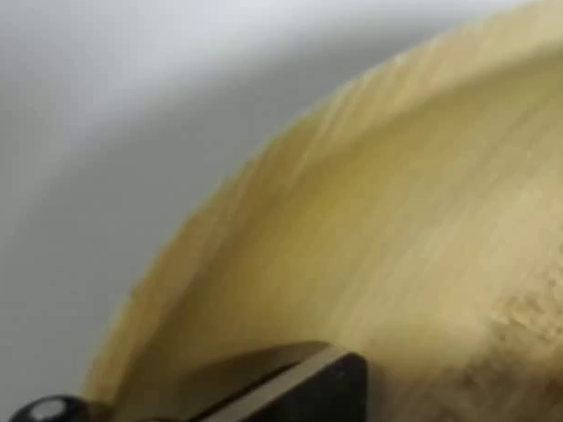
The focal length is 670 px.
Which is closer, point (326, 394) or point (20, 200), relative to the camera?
point (326, 394)

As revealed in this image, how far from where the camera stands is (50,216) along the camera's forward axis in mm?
171

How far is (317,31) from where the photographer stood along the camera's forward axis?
6.08 inches

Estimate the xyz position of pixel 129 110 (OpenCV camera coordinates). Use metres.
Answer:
(-0.034, -0.023, 0.162)

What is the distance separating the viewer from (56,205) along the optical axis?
6.69 inches

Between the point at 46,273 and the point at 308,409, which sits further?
the point at 46,273

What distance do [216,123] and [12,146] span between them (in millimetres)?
47

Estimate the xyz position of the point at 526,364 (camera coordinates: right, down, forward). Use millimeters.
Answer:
(54, 34, 142)

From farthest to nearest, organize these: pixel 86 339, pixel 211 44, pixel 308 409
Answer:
pixel 86 339
pixel 211 44
pixel 308 409

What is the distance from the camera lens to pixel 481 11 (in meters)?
0.151

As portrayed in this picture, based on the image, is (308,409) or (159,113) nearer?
(308,409)

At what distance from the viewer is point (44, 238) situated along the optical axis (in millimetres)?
172

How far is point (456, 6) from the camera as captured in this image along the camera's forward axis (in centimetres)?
15.1

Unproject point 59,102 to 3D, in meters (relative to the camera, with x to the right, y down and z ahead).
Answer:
(-0.050, -0.024, 0.162)

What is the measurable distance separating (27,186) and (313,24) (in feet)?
0.254

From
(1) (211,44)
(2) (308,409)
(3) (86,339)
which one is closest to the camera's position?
(2) (308,409)

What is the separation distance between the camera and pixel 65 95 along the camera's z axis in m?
0.162

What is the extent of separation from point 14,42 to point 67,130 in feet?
0.070

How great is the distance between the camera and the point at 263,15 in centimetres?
15.4

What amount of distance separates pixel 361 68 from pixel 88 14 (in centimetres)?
6.1

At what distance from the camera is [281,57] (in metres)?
0.156

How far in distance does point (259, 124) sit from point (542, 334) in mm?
80
